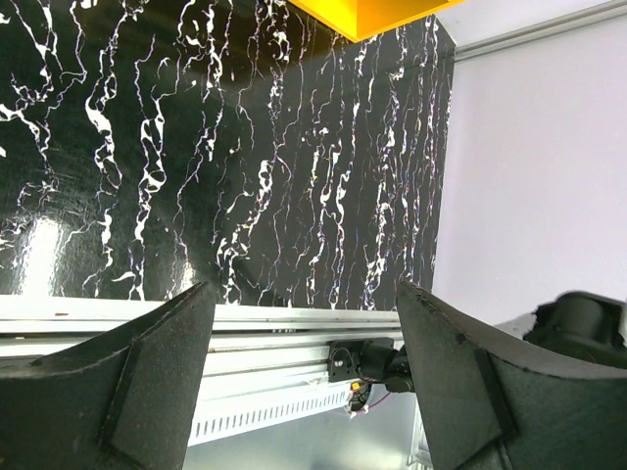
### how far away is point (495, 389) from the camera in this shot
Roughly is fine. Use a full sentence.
Relative to the camera, point (495, 389) sits at a depth of 3 inches.

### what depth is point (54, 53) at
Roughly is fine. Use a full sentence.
Point (54, 53) is at a depth of 14 inches.

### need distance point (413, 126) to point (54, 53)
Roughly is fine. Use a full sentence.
The vector from point (413, 126) to point (54, 53) has a length of 27 inches.

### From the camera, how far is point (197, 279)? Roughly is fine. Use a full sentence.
Relative to the camera, point (197, 279) sits at a depth of 18 inches.

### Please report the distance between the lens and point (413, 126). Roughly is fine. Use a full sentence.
Looking through the camera, point (413, 126) is about 33 inches away.

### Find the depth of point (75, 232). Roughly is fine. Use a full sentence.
Point (75, 232) lies at roughly 14 inches from the camera.

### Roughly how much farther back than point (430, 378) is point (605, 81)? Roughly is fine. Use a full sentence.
The distance from the camera to point (605, 81) minus the distance to point (430, 378) comes out to 27 inches.

